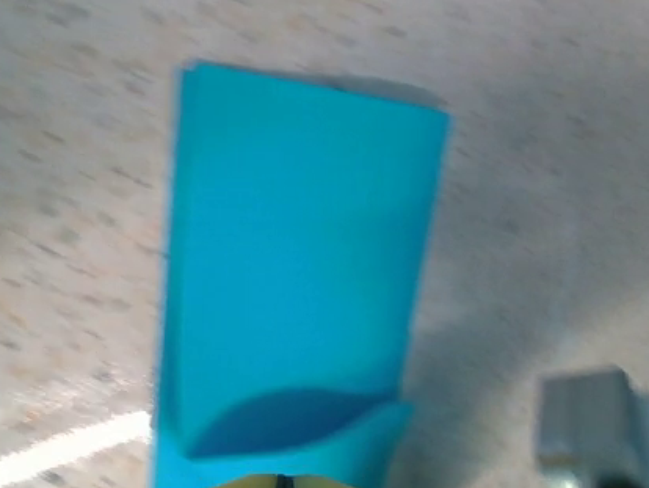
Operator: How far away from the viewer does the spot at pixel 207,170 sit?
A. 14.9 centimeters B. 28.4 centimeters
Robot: A. 14.9 centimeters
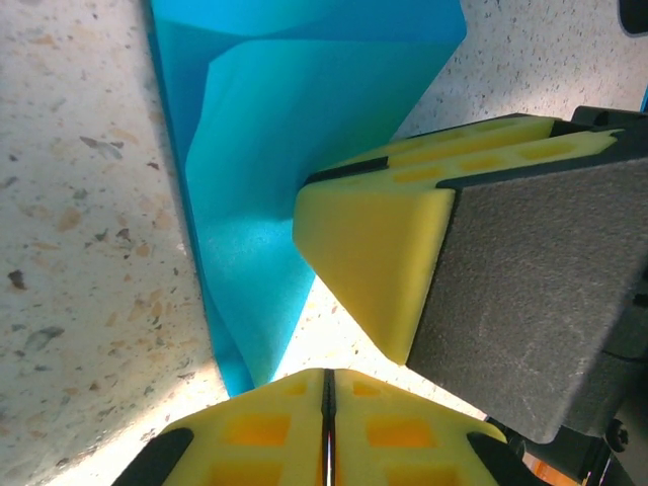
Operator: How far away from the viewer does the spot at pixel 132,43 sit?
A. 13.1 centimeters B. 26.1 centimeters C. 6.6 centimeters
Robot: C. 6.6 centimeters
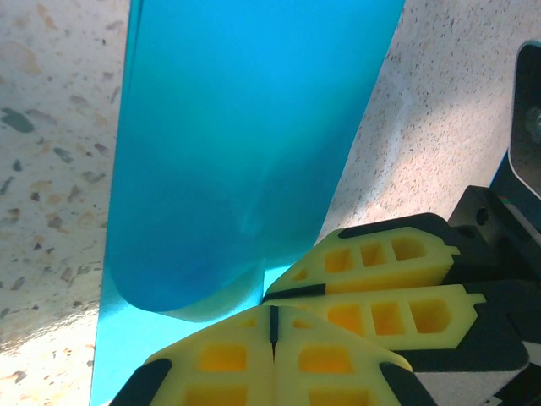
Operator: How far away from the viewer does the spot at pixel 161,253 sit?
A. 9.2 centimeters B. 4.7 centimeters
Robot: A. 9.2 centimeters
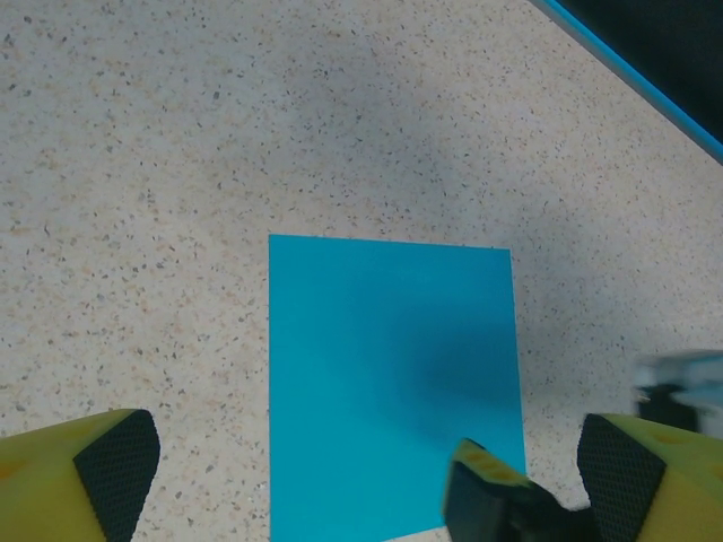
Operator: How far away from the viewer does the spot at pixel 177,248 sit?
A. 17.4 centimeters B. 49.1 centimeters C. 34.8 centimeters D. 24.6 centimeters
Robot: D. 24.6 centimeters
